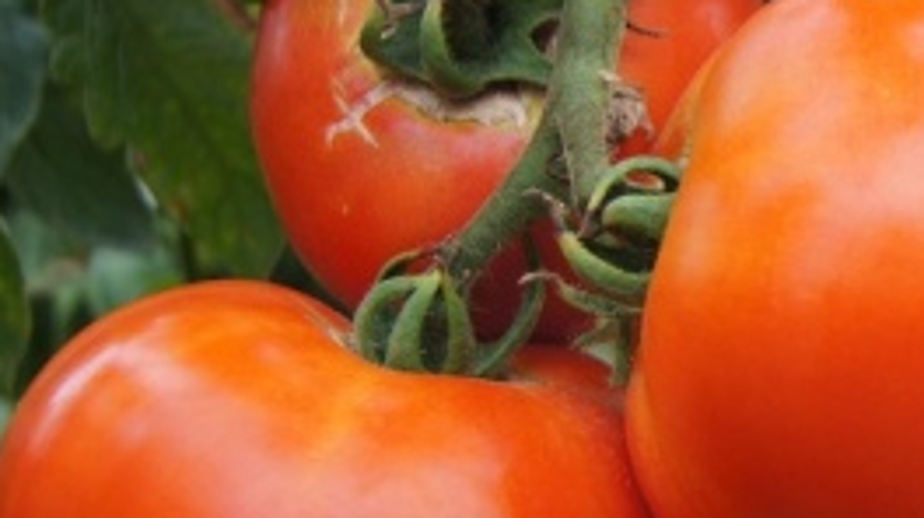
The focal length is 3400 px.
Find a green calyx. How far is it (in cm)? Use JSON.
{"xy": [456, 26], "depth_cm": 40.1}
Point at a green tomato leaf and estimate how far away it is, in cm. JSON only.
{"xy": [145, 57], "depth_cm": 47.9}
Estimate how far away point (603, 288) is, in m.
0.378
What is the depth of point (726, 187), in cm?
36.4
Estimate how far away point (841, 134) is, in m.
0.361
